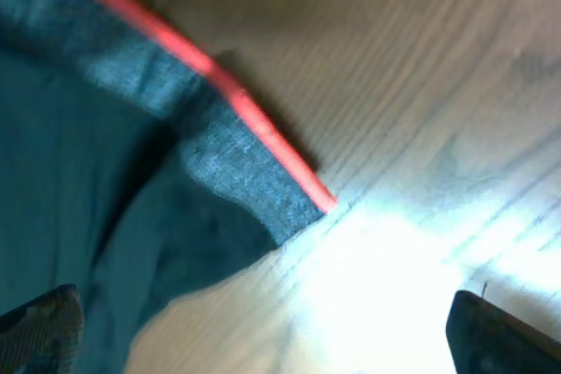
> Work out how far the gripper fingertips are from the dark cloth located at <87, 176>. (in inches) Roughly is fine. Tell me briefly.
Measured from the fingertips, the dark cloth located at <87, 176> is 8 inches away.
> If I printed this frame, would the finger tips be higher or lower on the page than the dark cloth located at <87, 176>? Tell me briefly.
The finger tips are lower in the frame.
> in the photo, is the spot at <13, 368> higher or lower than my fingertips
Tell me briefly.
In the photo, the spot at <13, 368> appears lower than the fingertips.
